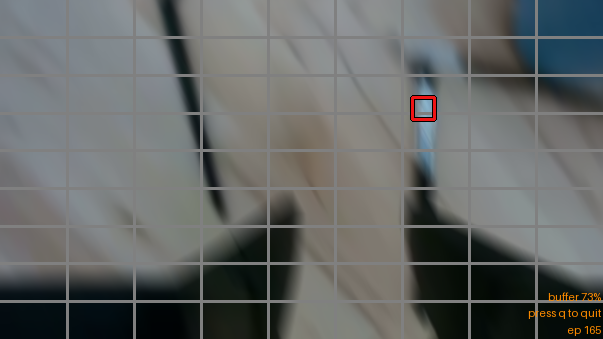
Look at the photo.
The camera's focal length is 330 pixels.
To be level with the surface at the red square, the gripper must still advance 6.9 cm.
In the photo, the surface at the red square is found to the right of the gripper.
